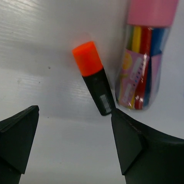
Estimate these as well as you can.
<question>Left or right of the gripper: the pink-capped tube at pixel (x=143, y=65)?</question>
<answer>right</answer>
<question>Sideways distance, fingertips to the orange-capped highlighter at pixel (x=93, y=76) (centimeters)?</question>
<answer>2.2 cm right</answer>
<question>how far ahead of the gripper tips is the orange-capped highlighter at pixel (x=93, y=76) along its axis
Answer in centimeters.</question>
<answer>approx. 4.5 cm</answer>
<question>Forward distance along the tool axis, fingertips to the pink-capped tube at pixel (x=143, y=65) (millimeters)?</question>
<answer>approx. 37 mm</answer>
